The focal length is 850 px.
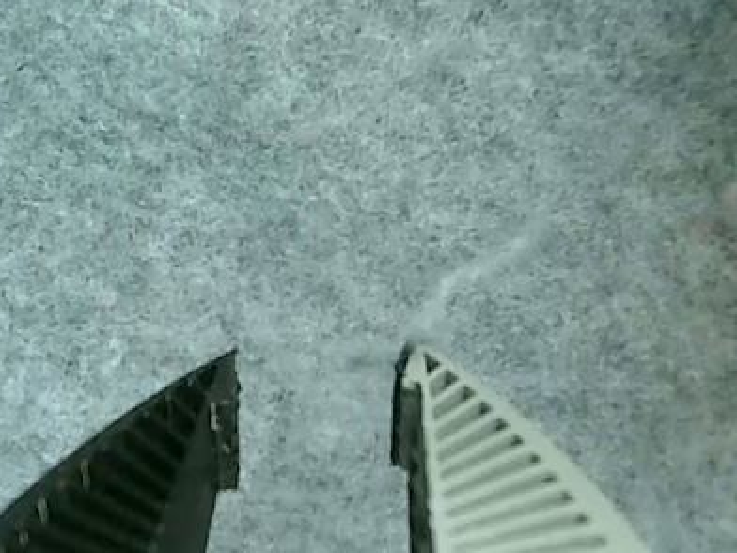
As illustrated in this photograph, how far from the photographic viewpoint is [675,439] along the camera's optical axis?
0.169 m

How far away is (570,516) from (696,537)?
90 mm

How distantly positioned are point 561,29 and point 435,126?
2.9 centimetres

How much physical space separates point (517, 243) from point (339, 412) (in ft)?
0.152

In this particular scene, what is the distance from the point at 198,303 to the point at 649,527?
96 mm

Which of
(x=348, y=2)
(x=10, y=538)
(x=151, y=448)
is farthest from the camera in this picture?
(x=348, y=2)

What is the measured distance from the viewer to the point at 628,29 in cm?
16.2

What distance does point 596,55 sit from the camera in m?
0.161

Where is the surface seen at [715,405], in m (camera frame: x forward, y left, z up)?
(0.169, -0.065, -0.024)

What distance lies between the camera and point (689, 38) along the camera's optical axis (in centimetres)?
16.3

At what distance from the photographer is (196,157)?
15.6cm

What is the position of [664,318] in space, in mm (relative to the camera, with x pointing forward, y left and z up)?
(167, -55, -8)

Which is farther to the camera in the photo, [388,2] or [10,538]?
[388,2]

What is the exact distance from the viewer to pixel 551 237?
0.163 meters

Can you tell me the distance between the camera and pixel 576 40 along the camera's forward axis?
0.528ft

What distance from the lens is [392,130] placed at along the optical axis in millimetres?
159

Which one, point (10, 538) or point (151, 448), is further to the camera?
point (151, 448)

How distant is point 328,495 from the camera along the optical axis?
0.531ft

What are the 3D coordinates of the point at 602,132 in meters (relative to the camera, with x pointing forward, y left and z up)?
(0.163, -0.043, 0.027)

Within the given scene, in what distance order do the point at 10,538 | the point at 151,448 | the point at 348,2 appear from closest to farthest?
the point at 10,538, the point at 151,448, the point at 348,2

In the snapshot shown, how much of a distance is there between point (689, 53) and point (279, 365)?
0.313 feet

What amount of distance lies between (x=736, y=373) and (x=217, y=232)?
10.1cm
